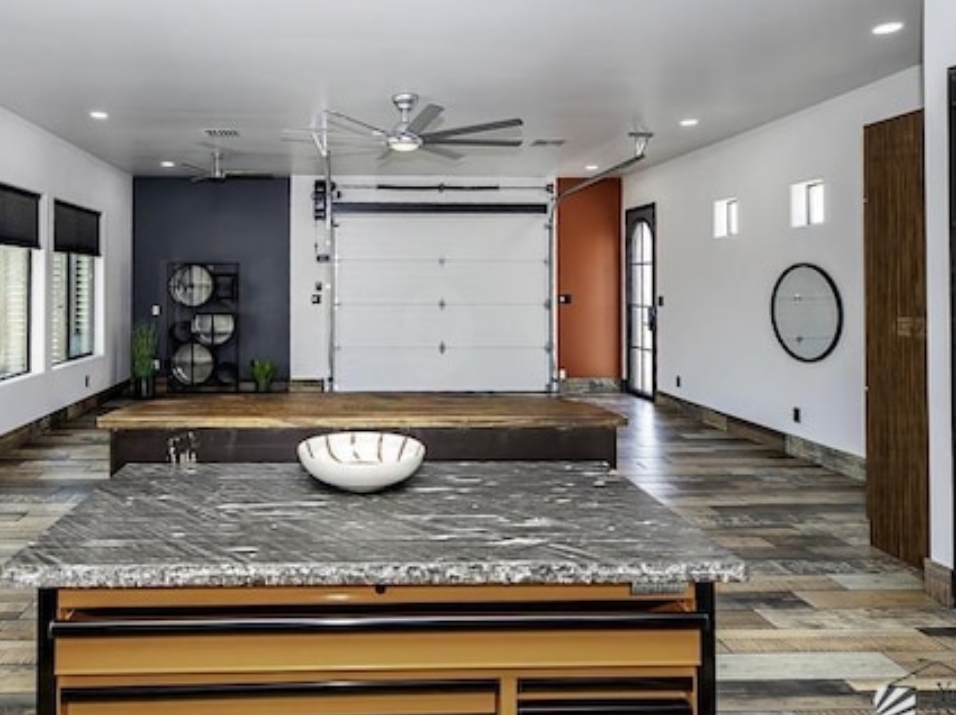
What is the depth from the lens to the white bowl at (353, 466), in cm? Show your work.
Edge pixels: (297, 459), (424, 459)
Real span across the view: about 32.2 cm
Apparent span = 424 - 297 = 127 px
Focal length: about 830 px
Depth = focal length * real span / apparent span = 830 * 32.2 / 127 = 210.4 cm
